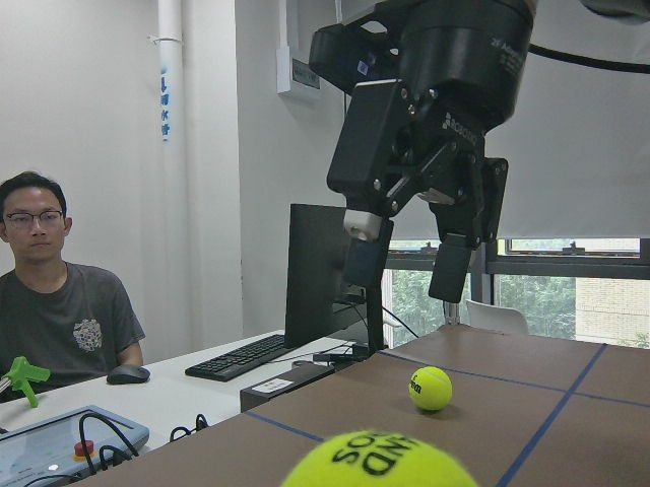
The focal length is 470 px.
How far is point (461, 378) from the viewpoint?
0.903 m

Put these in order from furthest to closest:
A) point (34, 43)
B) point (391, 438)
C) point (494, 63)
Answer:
point (34, 43), point (494, 63), point (391, 438)

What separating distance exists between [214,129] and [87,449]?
198.5 cm

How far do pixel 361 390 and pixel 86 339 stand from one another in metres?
0.984

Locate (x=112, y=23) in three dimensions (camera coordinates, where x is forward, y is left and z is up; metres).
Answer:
(2.429, 1.100, 1.148)

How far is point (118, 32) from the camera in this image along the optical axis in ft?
8.044

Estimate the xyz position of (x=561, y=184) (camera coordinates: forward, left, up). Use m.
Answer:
(2.338, -1.171, 0.306)

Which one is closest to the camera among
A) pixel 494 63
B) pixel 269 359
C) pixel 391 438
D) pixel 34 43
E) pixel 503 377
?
pixel 391 438

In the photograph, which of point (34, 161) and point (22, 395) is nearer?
point (22, 395)

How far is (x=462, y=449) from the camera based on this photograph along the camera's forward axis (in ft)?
2.038

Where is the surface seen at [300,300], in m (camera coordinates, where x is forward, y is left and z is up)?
(1.049, 0.056, -0.123)

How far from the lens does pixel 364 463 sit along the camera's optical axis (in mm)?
125

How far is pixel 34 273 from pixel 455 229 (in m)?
1.397

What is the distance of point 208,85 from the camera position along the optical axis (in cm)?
249.3

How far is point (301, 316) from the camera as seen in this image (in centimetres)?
105.8

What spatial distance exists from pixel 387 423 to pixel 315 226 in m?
0.501

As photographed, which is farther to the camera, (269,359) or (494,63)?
(269,359)

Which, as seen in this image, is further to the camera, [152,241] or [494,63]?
[152,241]

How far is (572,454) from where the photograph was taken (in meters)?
0.603

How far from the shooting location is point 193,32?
2545 mm

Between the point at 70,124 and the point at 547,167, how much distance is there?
236.0cm

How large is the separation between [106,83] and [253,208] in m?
0.977

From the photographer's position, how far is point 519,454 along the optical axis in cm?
60.9
